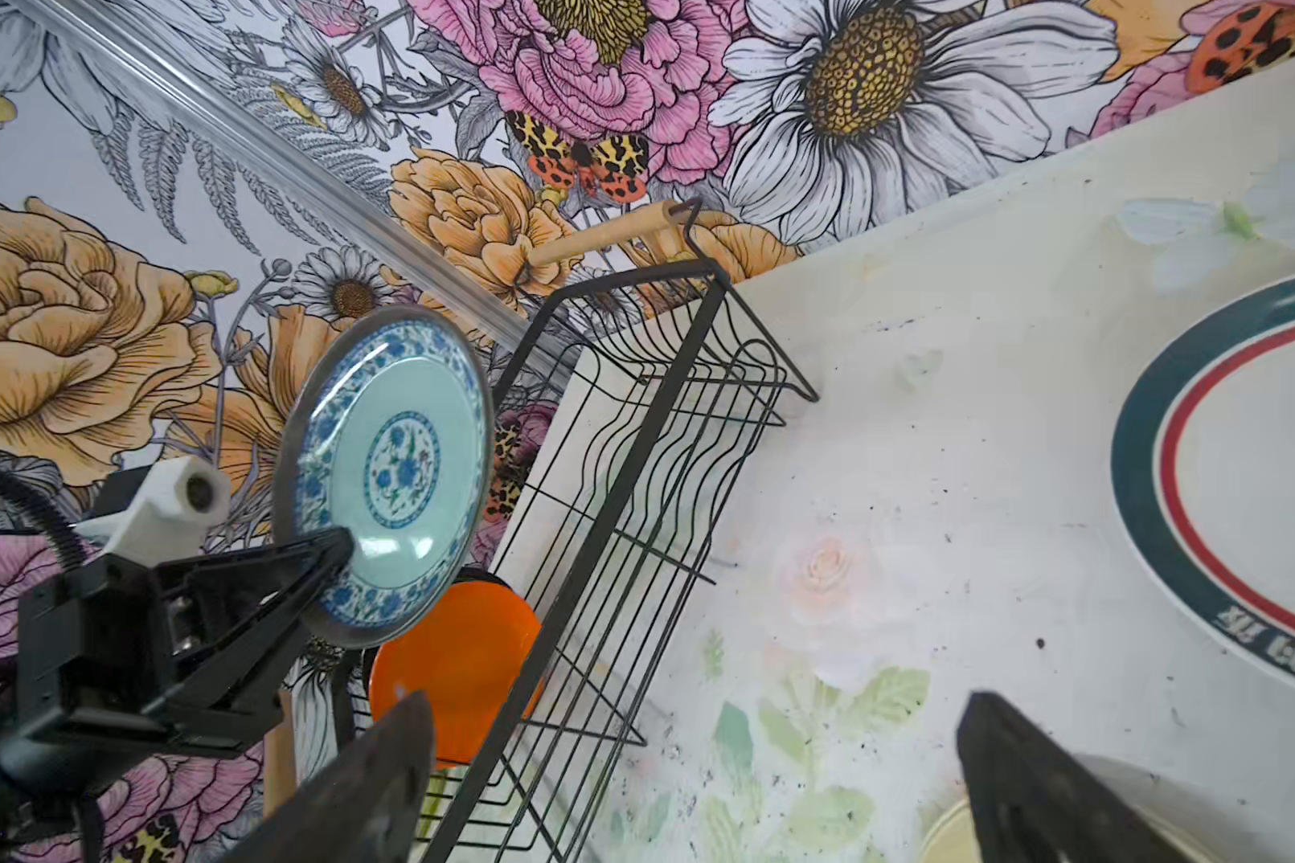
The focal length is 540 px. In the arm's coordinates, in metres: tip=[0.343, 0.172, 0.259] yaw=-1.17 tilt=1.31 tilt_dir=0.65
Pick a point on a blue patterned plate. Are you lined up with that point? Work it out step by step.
Blue patterned plate: pixel (388, 432)
Spot straight below the gripper: (1080, 852)
Offset right in the picture: about -0.190 m
Offset up in the picture: about 0.160 m
Picture right, in the arm's axes = (cos(yaw), sin(yaw)) = (cos(-1.17), sin(-1.17)) = (0.390, -0.921)
Picture up, in the arm's axes = (-sin(yaw), cos(yaw)) = (0.921, 0.390)
Move = offset right * picture right + offset up * picture up = -0.190 * (0.390, -0.921) + 0.160 * (0.921, 0.390) = (0.073, 0.237) m
Goal = tip + move = (0.343, 0.172) + (0.073, 0.237) = (0.416, 0.409) m
Length of the move = sqrt(0.073^2 + 0.237^2) = 0.248 m
Lined up (within 0.02 m)? 0.248 >= 0.02, so no
